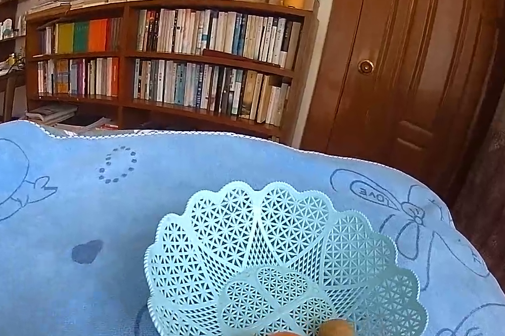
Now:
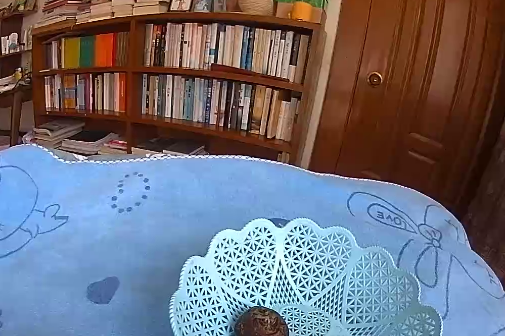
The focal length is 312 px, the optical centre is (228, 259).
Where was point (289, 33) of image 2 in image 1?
[282, 20]
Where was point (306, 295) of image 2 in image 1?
[283, 257]
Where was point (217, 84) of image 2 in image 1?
[208, 69]
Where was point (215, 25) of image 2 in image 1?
[208, 12]
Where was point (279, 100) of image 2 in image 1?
[269, 85]
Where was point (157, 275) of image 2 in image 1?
[139, 238]
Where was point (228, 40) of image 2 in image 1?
[220, 26]
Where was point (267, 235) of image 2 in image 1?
[244, 197]
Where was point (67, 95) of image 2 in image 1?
[60, 80]
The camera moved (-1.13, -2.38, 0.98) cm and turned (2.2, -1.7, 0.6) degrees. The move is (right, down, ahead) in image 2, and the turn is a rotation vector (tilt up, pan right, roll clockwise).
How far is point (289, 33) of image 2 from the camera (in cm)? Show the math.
In image 1: (282, 20)
Lens distortion: too large to triangulate
Depth by eye ~ 95.8 cm
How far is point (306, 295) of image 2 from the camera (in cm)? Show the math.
In image 1: (283, 257)
Lens distortion: small
With the camera's turn undone = (283, 257) rotated by (-2.2, 1.7, -0.6) degrees = (293, 268)
Parallax in y = 268 - 295 = -27 px
Pixels from centre = 268 - 259 = 9 px
Depth = (focal length * move down - pixels from centre * move ahead) / parallax = (312 * (-2.38) - 9 * 0.98) / (-27) = (-742.56 - 8.82) / (-27) = -751.38 / (-27) = 27.8 cm
